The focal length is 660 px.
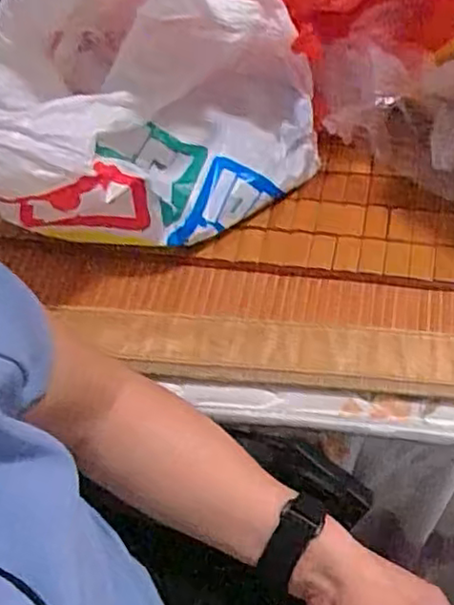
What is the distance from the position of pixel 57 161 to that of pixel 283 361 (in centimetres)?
19.1

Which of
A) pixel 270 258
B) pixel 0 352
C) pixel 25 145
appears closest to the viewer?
pixel 0 352

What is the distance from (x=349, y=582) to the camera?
38.5 cm

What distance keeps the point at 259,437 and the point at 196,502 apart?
0.242ft

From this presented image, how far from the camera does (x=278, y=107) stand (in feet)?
1.780

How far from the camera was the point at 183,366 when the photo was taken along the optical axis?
475 mm

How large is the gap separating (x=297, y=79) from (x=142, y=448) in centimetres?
30.4

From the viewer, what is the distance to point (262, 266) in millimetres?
515

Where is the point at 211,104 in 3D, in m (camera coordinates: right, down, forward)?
(-0.011, -0.152, 0.547)

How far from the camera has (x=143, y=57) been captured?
1.734ft

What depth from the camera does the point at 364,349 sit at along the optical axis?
1.486ft

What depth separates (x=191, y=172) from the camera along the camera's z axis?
0.514m

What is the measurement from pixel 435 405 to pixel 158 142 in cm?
27.8

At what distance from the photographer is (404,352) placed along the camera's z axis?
44.5 cm

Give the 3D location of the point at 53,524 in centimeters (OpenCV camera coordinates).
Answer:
(-6.4, 8.2, 24.5)

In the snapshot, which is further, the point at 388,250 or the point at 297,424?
the point at 388,250

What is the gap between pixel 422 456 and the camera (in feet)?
1.440

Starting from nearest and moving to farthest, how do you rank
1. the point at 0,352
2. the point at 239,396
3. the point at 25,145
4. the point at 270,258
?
the point at 0,352
the point at 25,145
the point at 239,396
the point at 270,258

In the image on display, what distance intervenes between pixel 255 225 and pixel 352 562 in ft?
0.887

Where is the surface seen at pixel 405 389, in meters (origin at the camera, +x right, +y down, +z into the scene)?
(0.121, 0.059, 0.438)

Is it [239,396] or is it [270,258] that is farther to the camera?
[270,258]

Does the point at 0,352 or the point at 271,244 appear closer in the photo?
the point at 0,352

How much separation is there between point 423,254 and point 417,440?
147 mm
